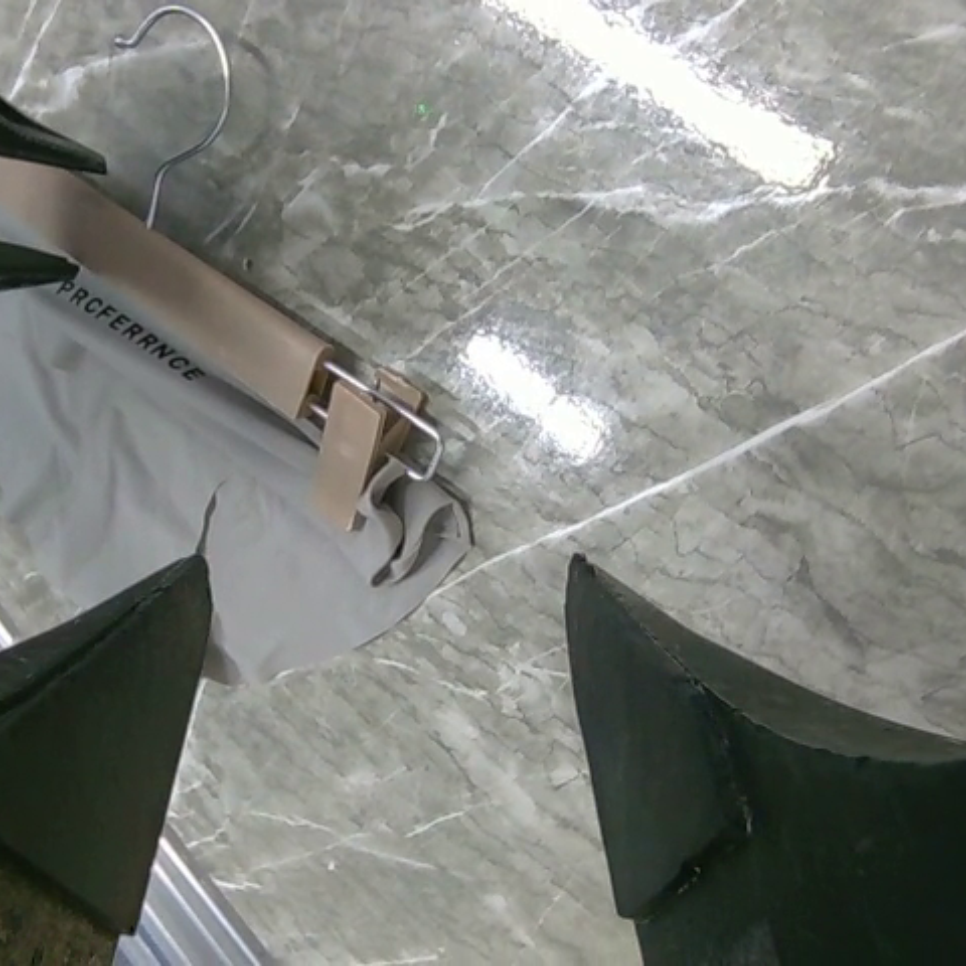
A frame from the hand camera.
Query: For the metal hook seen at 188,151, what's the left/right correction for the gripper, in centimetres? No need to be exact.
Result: Left 8 cm
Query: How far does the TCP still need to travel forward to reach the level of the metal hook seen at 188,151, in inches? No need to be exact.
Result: 8 in
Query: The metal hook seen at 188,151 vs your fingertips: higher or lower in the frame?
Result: Higher
